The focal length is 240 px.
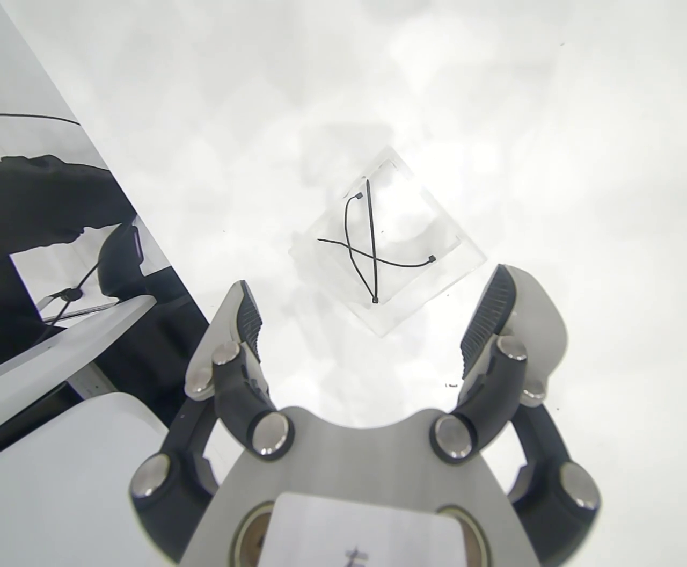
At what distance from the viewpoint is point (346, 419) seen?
0.26 meters

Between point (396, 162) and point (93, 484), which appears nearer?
point (396, 162)

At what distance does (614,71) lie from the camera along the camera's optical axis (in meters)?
0.15

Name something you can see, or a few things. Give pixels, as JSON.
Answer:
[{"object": "clear tray", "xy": [461, 241]}]

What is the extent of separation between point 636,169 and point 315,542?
0.25 metres

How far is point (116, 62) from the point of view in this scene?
168 mm

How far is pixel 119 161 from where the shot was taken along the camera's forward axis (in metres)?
0.19

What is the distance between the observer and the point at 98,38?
0.536 feet

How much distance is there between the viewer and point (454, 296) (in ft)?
0.67

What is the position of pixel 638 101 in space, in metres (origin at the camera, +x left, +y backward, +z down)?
(-0.173, -0.150, -0.103)

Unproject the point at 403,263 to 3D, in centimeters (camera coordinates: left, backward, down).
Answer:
(-3.3, -19.9, -0.2)

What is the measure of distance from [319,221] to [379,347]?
12.9 centimetres

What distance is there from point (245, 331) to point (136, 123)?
20.3cm

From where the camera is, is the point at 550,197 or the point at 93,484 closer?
the point at 550,197

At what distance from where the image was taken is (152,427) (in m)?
0.24

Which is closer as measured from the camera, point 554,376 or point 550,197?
point 550,197

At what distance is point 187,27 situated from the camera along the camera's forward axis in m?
0.16

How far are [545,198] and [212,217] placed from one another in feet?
0.86
